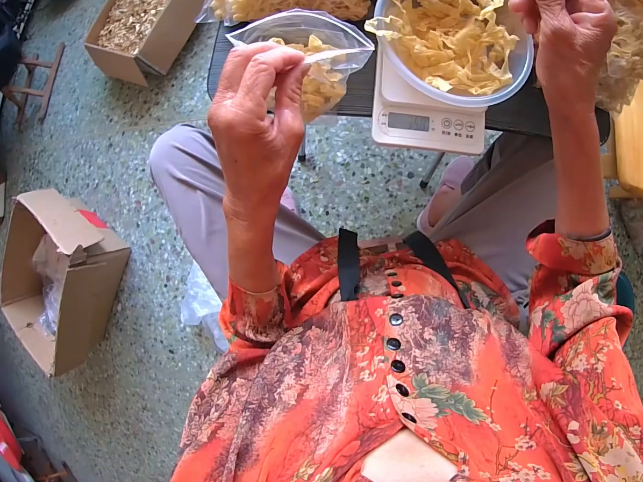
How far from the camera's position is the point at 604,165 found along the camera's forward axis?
0.467m

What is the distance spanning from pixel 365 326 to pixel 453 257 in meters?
0.221

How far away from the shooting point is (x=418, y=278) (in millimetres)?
397

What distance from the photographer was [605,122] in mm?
354

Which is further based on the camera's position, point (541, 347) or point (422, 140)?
point (422, 140)

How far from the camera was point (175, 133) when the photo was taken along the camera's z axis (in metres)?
0.453

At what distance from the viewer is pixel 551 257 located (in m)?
0.283

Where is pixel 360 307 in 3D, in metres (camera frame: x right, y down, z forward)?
(0.038, 0.066, 0.322)

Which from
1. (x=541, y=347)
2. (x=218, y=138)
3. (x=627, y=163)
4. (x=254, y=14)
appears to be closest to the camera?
(x=218, y=138)

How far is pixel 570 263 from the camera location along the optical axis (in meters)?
0.261

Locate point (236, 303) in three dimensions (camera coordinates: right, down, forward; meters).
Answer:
(-0.088, 0.064, 0.327)

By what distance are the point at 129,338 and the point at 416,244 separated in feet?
3.514

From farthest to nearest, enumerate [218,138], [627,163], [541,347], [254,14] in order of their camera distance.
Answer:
[627,163] > [254,14] > [541,347] > [218,138]

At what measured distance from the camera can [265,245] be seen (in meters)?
0.284

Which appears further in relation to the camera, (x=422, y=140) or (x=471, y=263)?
(x=471, y=263)

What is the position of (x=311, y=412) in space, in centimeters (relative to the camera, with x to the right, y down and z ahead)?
(-1.4, 14.0, 24.5)

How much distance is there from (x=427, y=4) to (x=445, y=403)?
0.385m

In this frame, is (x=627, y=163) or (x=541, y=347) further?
(x=627, y=163)

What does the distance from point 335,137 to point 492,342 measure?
70.5 cm

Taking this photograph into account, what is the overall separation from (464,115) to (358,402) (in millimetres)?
324

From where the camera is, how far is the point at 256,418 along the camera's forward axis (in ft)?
0.778

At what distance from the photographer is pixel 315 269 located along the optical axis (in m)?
0.478

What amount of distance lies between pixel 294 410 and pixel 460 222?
1.187 feet
